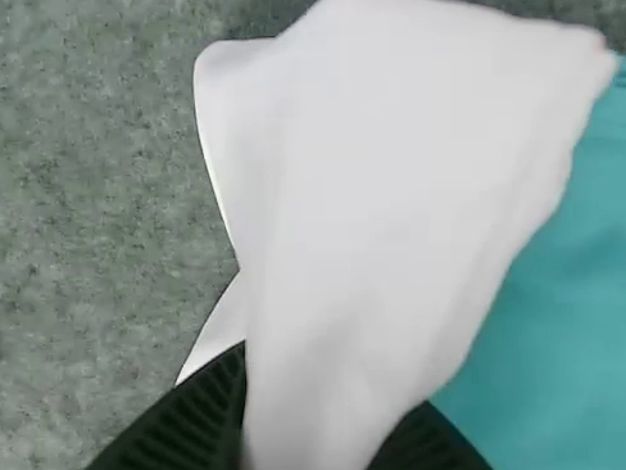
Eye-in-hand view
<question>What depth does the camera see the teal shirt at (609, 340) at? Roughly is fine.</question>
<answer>20 cm</answer>
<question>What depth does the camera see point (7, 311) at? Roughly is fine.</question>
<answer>22 cm</answer>
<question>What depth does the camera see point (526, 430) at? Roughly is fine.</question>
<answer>20 cm</answer>
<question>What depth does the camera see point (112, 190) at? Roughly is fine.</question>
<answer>21 cm</answer>
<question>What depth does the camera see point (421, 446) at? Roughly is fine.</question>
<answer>9 cm</answer>
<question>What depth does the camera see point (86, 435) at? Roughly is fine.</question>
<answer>23 cm</answer>
